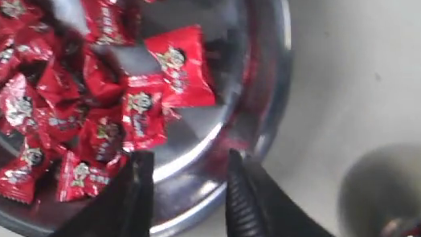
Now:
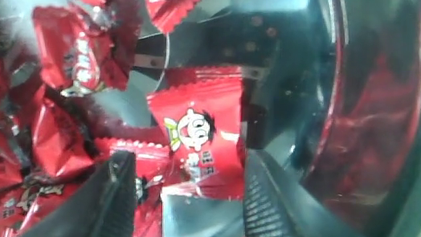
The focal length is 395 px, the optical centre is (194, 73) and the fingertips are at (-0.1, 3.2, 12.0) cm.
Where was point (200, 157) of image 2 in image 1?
[180, 74]
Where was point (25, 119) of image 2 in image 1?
[78, 66]
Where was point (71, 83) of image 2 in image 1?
[101, 35]
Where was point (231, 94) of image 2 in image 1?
[192, 36]
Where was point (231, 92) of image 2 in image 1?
[192, 36]
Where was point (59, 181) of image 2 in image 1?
[100, 103]
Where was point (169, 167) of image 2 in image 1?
[163, 89]
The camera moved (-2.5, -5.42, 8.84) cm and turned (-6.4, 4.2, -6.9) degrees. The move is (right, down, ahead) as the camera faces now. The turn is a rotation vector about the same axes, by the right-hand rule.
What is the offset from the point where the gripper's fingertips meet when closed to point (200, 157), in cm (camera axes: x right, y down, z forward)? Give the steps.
In image 1: (180, 74)
Lens distortion: small
Without the rotation = (180, 74) rotated by (6.4, -4.2, 6.9) degrees = (153, 26)
Disparity in y = 26 - 157 = -131 px
Pixels from centre = 26 - 73 = -47 px
Depth = (focal length * move down - pixels from centre * move ahead) / disparity = (395 * (-5.42) - (-47) * 8.84) / (-131) = (-2140.9 - (-415.48)) / (-131) = -1725.42 / (-131) = 13.2 cm
Right of the camera = (x - centre x) * depth / focal length = (200 - 194) * 13.2 / 395 = 0.2 cm
Down from the camera = (y - centre y) * depth / focal length = (157 - 73) * 13.2 / 395 = 2.8 cm
Offset = (right, down, depth) - fingertips = (0.2, 2.8, 13.2) - (-0.1, 3.2, 12.0) = (0.3, -0.4, 1.2) cm
Would closing now pinch that exact spot? maybe
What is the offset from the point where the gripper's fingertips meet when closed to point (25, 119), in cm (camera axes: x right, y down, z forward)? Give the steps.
In image 1: (78, 66)
Lens distortion: small
Without the rotation = (78, 66) rotated by (6.4, -4.2, 6.9) degrees = (49, 5)
Disparity in y = 5 - 119 = -114 px
Pixels from centre = 5 - 73 = -68 px
Depth = (focal length * move down - pixels from centre * move ahead) / disparity = (395 * (-5.42) - (-68) * 8.84) / (-114) = (-2140.9 - (-601.12)) / (-114) = -1539.78 / (-114) = 13.5 cm
Right of the camera = (x - centre x) * depth / focal length = (25 - 194) * 13.5 / 395 = -5.8 cm
Down from the camera = (y - centre y) * depth / focal length = (119 - 73) * 13.5 / 395 = 1.6 cm
Offset = (right, down, depth) - fingertips = (-5.8, 1.6, 13.5) - (-0.1, 3.2, 12.0) = (-5.7, -1.6, 1.5) cm
Would closing now pinch that exact spot? no
